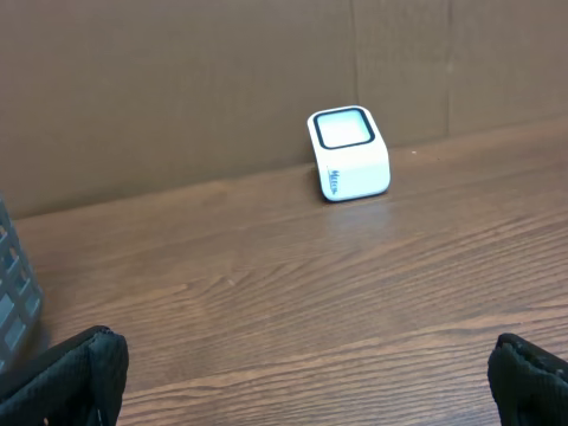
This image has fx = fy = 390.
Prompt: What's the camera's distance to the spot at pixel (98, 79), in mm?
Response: The depth is 557 mm.

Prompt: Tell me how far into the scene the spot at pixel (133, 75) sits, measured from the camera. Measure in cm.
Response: 55.7 cm or so.

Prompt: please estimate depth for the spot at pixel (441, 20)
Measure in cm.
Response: Roughly 54.0 cm from the viewpoint.

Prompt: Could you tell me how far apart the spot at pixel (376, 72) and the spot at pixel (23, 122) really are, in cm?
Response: Straight line: 52.7 cm.

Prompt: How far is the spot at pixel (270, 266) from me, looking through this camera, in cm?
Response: Maybe 40.5 cm.

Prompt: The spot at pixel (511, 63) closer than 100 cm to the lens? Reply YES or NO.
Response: YES.

